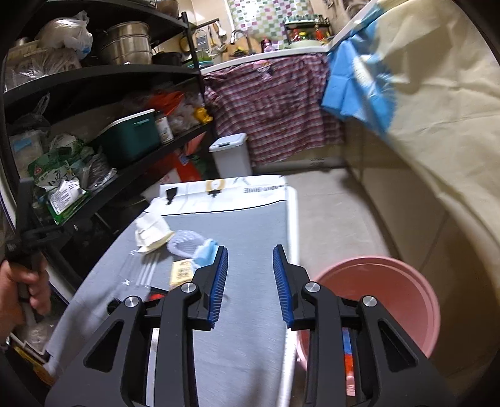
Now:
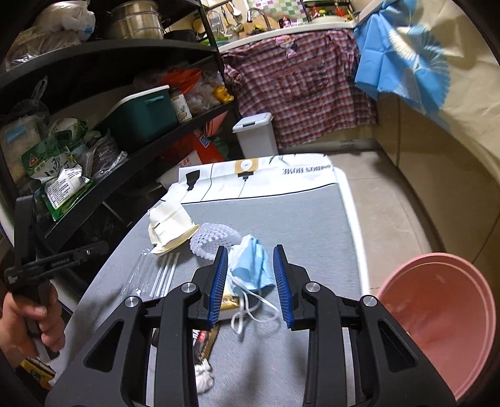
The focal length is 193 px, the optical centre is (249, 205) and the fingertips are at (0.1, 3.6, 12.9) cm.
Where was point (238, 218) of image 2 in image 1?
[207, 227]
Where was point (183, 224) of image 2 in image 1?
[162, 231]
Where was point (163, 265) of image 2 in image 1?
[146, 263]
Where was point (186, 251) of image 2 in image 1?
[164, 251]
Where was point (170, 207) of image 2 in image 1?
[153, 217]
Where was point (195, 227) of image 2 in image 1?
[171, 233]
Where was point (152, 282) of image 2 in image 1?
[138, 276]
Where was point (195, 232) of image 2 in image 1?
[171, 236]
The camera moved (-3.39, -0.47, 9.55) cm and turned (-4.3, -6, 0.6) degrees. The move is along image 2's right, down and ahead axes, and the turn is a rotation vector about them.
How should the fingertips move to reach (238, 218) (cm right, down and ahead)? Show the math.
In image 1: (207, 227)
Lens distortion: too large to triangulate
Depth: about 34.6 cm
Right of the camera = (x - centre x) * depth / focal length = (238 - 249) * 34.6 / 193 = -2.0 cm
Down from the camera = (y - centre y) * depth / focal length = (218 - 205) * 34.6 / 193 = 2.3 cm
Offset = (right, down, depth) - fingertips = (-2.0, 2.3, 34.6) - (0.1, 3.6, 12.9) = (-2.1, -1.3, 21.7) cm
Between the fingers? no
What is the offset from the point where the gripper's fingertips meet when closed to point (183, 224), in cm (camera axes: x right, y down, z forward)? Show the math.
In image 1: (162, 231)
Lens distortion: small
With the camera's turn undone = (162, 231) rotated by (4.3, 6, -0.6) degrees = (186, 216)
Shift in y = 216 - 224 = -8 px, too small to triangulate
Depth: about 35.1 cm
Right of the camera: about -12.7 cm
Down from the camera: about 3.7 cm
Offset = (right, down, depth) - fingertips = (-12.7, 3.7, 35.1) - (0.1, 3.6, 12.9) = (-12.8, 0.1, 22.2) cm
Between the fingers? no
